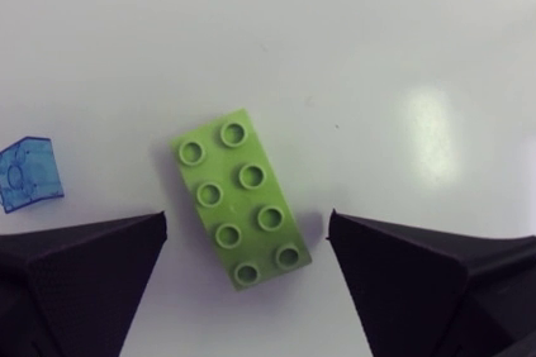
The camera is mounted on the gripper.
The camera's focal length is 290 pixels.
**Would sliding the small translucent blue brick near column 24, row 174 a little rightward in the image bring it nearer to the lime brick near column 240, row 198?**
yes

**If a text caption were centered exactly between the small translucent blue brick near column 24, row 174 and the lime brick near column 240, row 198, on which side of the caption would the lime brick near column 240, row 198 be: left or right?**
right

